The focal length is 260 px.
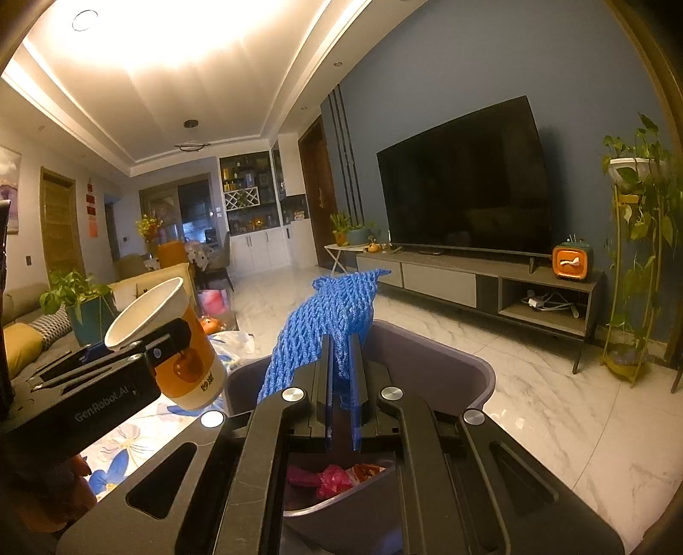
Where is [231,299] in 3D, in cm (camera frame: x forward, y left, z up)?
(324.8, 142.8, -24.8)

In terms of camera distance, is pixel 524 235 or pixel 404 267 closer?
pixel 524 235

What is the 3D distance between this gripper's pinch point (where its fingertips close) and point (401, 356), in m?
0.21

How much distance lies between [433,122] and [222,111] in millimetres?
2979

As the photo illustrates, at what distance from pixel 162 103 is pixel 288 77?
1.60m

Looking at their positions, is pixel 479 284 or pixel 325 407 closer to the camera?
pixel 325 407

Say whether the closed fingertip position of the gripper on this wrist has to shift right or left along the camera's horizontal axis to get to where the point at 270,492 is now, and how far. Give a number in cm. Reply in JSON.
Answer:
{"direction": "left", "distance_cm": 1.7}

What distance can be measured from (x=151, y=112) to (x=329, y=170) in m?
2.65

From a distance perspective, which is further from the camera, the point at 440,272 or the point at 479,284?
the point at 440,272

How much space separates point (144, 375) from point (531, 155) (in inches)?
57.87

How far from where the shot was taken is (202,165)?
422.0 cm

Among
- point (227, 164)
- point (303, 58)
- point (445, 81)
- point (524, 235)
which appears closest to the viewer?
point (524, 235)

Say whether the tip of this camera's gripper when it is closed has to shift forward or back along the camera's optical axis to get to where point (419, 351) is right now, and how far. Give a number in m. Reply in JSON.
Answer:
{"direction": "forward", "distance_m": 0.154}

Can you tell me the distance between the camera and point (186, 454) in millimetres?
52

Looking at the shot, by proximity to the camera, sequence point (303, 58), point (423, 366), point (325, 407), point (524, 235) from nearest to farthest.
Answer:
point (325, 407) → point (423, 366) → point (524, 235) → point (303, 58)

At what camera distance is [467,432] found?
0.06 metres

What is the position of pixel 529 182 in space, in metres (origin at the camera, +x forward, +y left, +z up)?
(1.006, -0.942, 0.488)

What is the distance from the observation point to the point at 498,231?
1281mm

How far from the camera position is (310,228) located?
460.6cm

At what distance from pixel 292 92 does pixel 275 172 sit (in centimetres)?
195.2

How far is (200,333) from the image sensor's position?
0.527ft

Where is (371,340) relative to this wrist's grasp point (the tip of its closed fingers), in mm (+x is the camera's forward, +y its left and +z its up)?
(239, -42, -49)

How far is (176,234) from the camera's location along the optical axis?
4283 mm

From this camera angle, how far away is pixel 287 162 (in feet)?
13.92

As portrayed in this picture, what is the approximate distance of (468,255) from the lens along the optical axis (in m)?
1.57

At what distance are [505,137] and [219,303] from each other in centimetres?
235.2

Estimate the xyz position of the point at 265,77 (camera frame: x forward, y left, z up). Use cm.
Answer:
(237.8, 90.2, 242.3)
